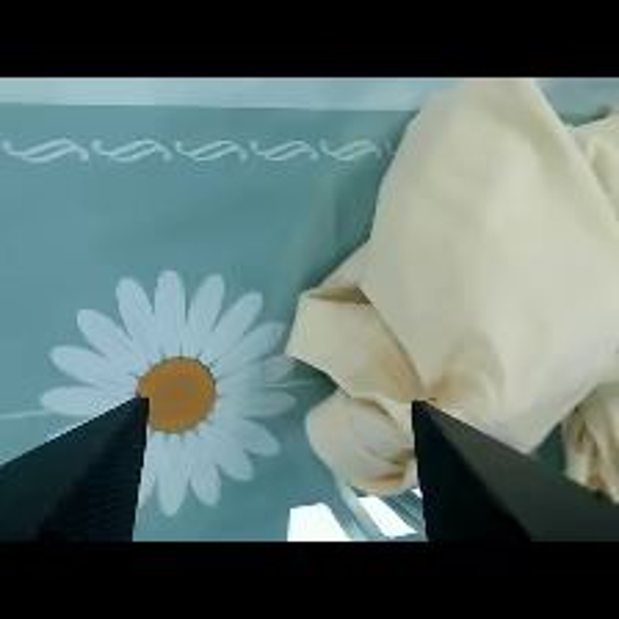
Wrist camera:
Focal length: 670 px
(1) which is deeper the surface at (244,407) or the surface at (31,263)
Solution: The surface at (244,407).
(2) please estimate depth for the surface at (87,391)
Solution: Approximately 29.7 centimetres.
(3) Report the depth value at the surface at (330,205).
Solution: Approximately 32.6 centimetres.
